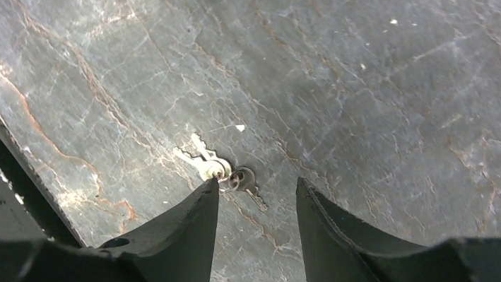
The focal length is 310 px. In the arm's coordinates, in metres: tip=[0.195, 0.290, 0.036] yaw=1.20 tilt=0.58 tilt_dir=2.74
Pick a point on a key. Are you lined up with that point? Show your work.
Key: at (242, 179)
Going straight down, the gripper lands at: (257, 162)
Gap right in the image ≈ -0.009 m
Gap up in the image ≈ -0.011 m
Image right, in the arm's axes = (cos(yaw), sin(yaw)) = (cos(1.20), sin(1.20)) = (0.362, 0.932)
Image up, in the arm's axes = (-sin(yaw), cos(yaw)) = (-0.932, 0.362)
Move = gap right × image right + gap up × image up = -0.009 × (0.362, 0.932) + (-0.011) × (-0.932, 0.362) = (0.007, -0.012) m
Goal = tip + move = (0.195, 0.290) + (0.007, -0.012) = (0.202, 0.278) m
Distance to move = √(0.007² + (-0.012)²) = 0.014 m
Lined up (within 0.02 m)? 0.014 < 0.02, so yes
